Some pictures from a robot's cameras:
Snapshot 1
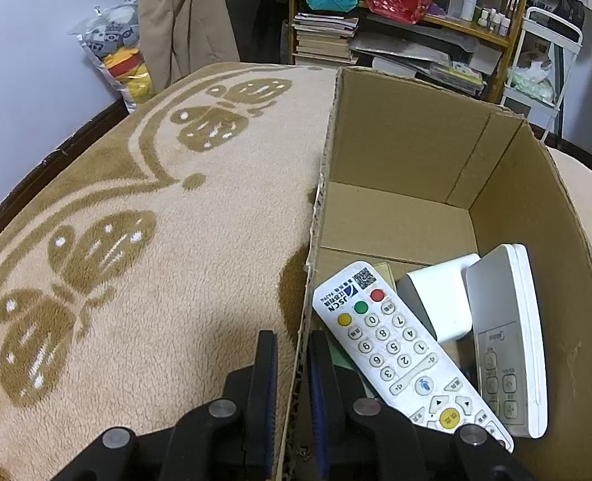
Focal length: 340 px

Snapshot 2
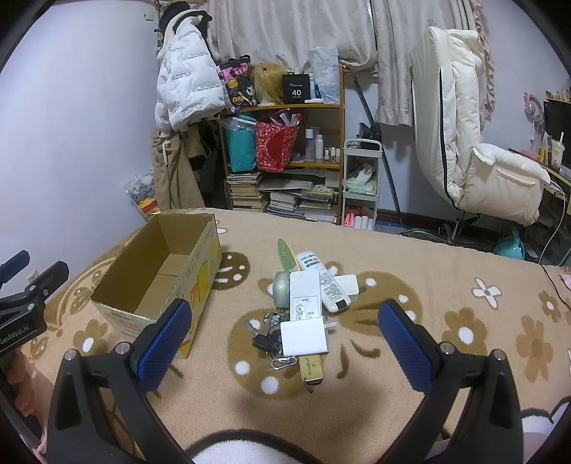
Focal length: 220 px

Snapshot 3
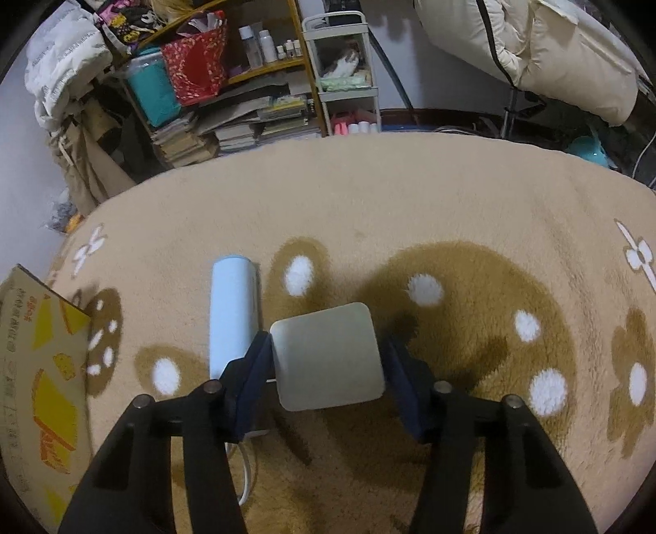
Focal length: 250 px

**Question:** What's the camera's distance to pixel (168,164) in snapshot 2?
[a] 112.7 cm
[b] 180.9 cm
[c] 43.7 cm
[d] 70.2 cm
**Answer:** [a]

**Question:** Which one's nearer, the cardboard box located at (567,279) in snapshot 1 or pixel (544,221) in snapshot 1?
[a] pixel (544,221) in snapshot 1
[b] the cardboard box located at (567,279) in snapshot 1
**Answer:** [b]

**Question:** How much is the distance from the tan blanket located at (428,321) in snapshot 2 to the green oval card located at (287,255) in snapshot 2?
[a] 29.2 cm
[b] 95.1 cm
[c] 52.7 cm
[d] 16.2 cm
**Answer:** [a]

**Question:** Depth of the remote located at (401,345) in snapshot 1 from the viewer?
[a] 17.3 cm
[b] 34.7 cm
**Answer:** [a]

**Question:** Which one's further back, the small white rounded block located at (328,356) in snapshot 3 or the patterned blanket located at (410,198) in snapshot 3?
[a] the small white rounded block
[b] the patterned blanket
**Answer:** [b]

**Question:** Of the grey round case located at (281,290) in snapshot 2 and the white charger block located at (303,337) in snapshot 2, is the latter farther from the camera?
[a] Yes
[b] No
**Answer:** [b]

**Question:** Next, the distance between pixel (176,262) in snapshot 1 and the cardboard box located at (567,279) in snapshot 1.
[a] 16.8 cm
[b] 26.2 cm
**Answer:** [b]

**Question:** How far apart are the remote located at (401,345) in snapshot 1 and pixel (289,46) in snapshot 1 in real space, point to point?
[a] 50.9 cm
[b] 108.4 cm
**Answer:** [b]

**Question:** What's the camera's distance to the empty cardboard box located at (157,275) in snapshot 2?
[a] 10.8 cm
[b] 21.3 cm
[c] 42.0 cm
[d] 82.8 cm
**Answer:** [c]

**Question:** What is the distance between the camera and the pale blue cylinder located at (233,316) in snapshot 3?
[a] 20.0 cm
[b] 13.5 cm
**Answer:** [b]

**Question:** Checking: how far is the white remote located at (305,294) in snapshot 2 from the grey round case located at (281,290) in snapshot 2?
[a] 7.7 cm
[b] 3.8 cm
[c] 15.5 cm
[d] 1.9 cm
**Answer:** [b]

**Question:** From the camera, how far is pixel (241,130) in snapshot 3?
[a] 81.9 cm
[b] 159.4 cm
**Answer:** [a]

